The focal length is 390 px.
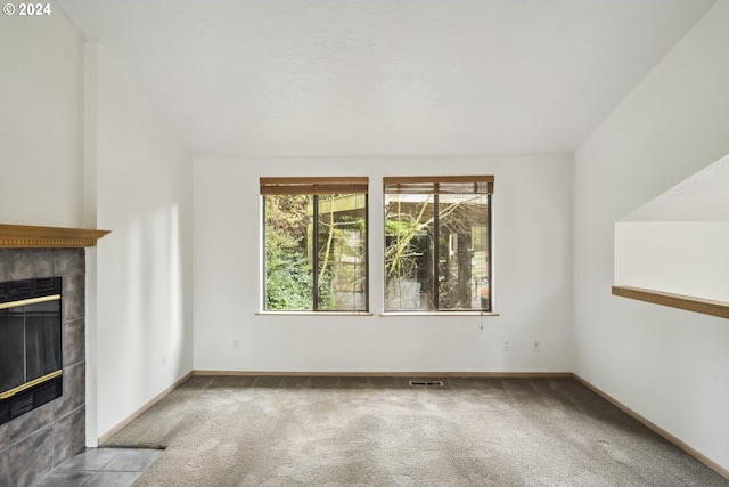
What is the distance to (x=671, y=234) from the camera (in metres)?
2.87

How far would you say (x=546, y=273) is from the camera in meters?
4.10

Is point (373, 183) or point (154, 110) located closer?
point (154, 110)

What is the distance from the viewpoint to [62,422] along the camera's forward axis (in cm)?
246

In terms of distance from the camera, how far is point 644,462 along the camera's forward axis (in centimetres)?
247

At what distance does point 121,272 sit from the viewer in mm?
2957

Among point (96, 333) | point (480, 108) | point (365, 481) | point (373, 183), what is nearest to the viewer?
point (365, 481)

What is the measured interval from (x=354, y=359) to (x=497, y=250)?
1.89m

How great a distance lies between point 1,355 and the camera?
2.11 meters

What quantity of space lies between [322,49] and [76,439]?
3.09 meters

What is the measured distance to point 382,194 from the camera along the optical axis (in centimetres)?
419

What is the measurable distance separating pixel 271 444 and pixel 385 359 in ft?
5.51

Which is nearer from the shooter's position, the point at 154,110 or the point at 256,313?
the point at 154,110

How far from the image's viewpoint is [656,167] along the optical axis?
2.80m

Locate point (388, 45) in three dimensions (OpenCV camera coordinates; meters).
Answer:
(0.16, -1.33, 2.63)

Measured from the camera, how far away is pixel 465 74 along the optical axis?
2922 millimetres

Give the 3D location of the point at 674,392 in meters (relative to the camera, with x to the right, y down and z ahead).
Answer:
(2.14, 1.03, 2.71)

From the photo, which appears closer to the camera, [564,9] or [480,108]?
[564,9]

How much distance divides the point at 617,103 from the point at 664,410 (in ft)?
7.74

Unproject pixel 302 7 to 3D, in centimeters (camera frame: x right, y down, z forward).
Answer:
(-38, -143, 237)

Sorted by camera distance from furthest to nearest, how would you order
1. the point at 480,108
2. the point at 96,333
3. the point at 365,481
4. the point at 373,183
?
1. the point at 373,183
2. the point at 480,108
3. the point at 96,333
4. the point at 365,481

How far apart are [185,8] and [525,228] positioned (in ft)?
11.5

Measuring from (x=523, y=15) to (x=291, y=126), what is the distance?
2.08 metres
